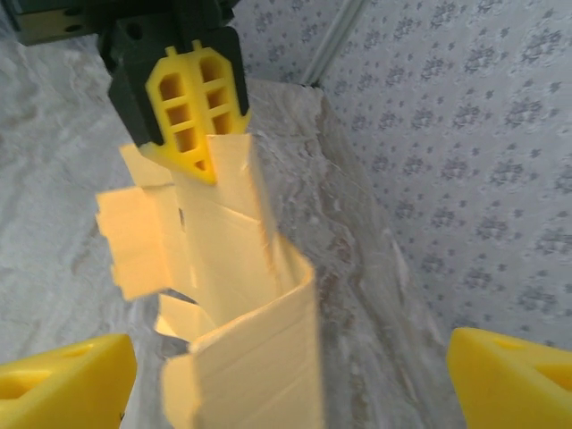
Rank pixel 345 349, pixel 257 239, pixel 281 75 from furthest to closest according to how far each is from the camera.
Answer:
pixel 281 75 → pixel 345 349 → pixel 257 239

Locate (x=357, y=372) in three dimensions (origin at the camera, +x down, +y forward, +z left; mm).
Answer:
(226, 499, -102)

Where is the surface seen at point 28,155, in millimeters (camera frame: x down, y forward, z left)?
(-80, 471, 353)

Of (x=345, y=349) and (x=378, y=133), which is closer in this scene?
(x=345, y=349)

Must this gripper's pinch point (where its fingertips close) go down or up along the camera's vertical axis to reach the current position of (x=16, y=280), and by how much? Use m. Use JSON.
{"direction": "down", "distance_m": 0.038}

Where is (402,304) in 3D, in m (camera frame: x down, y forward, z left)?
(0.154, 0.601, -0.199)

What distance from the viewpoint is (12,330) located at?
1.194 feet

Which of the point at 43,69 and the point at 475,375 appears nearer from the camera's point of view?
the point at 475,375

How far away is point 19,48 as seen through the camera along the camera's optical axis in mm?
560

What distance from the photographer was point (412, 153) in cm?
66.2

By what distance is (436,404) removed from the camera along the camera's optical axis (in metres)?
0.52

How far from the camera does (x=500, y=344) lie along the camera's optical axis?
80mm

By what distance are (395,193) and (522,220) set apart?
241 millimetres

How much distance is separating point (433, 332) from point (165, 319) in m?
0.47

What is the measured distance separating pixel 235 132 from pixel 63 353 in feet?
0.39

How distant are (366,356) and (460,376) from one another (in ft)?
1.53

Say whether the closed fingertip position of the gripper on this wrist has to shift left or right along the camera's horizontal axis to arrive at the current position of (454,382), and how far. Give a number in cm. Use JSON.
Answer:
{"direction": "right", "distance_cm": 4.4}

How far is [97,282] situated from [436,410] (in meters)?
0.51

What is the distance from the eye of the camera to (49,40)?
136 millimetres

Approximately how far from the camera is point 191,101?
0.15 meters

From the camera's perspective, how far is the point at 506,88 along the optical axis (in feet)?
1.68

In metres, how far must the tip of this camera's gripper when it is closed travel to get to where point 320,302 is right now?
0.46

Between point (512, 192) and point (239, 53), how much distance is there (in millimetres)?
504

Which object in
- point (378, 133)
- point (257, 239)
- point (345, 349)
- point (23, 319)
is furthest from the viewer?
point (378, 133)

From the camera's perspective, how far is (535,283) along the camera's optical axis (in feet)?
1.61

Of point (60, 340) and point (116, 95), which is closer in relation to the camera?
point (116, 95)

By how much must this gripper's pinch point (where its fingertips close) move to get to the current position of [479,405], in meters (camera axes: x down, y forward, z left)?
(0.009, -0.013, -0.044)
